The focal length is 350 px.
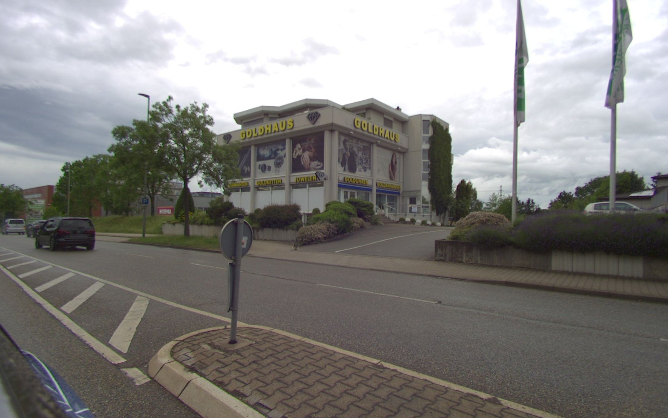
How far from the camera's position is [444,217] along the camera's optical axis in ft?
132

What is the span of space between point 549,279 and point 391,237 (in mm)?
10897

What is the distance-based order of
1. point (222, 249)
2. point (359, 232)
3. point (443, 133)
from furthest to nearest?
1. point (443, 133)
2. point (359, 232)
3. point (222, 249)

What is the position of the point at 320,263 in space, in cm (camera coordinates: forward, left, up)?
(1262, 30, -198)

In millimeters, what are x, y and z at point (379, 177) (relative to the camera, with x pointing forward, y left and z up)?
(35739, -5245, 3021)

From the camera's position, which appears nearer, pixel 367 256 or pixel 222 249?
pixel 367 256

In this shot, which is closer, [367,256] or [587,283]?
[587,283]

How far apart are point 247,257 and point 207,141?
312 inches

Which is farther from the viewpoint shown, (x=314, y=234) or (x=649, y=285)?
(x=314, y=234)

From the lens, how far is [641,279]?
849 centimetres

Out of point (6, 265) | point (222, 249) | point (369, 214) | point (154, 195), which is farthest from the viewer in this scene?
point (154, 195)

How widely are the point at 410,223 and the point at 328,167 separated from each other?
8.38 meters

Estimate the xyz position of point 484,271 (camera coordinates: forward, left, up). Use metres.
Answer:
(10.00, -4.50, -1.77)

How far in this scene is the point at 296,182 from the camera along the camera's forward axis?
32058 millimetres

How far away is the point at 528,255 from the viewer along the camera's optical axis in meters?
10.2

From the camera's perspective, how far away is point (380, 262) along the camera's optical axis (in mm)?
12241

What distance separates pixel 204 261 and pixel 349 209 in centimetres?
1224

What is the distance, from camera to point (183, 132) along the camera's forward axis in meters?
21.5

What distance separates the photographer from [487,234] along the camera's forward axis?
10.8 meters

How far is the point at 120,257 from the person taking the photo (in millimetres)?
13940

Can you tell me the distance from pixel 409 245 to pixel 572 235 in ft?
23.6

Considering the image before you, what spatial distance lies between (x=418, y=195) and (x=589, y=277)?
29335 mm

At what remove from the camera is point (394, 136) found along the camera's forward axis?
120 feet
